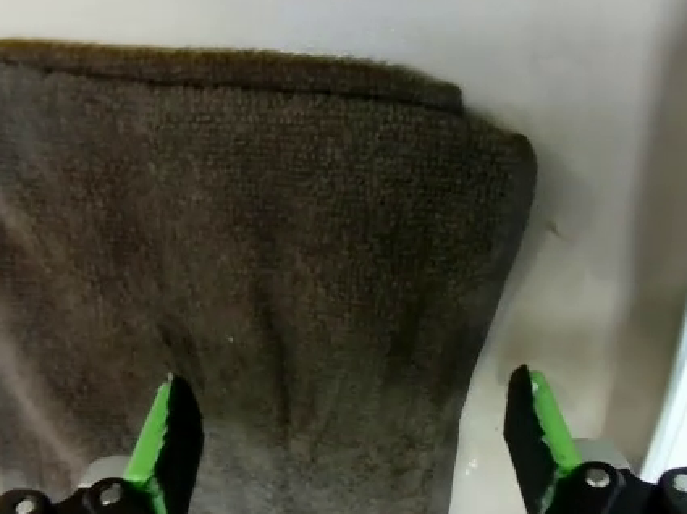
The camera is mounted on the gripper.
What depth would a depth sensor at the camera report for the cloth at <219, 286>?
=> 143 mm
what is distance between the spot at <435, 157> and the spot at <262, 105>
=> 39 mm
Work out how far the spot at <556, 42> is from the camera's viewpoint.
=> 119 mm
Need depth of the spot at <435, 157> from the camera.
=> 125 mm
Tell me the distance from the viewpoint to the spot at <33, 288>.
=> 152 mm
How far is the spot at <304, 185> from me, looking through this camera?
=> 129 mm
Need depth of the spot at <325, 220> from the camera.
=> 132 mm
